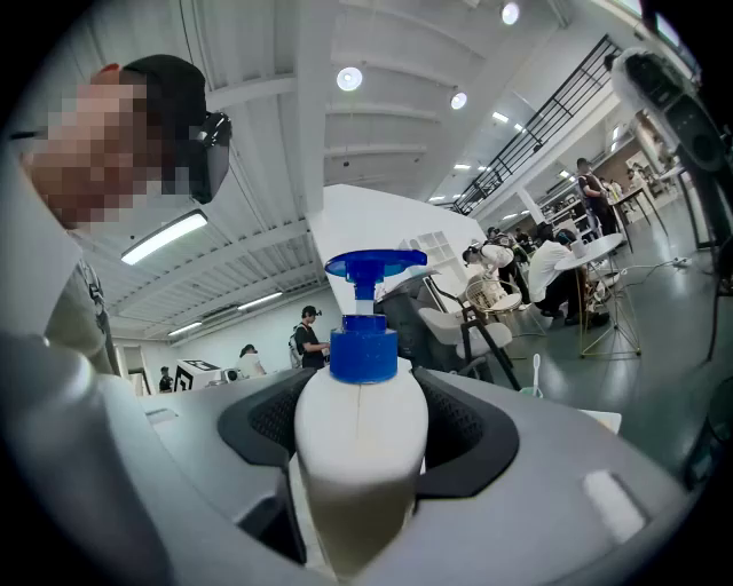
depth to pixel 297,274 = 405 centimeters
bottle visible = true
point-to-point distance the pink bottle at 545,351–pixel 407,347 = no pink bottle visible
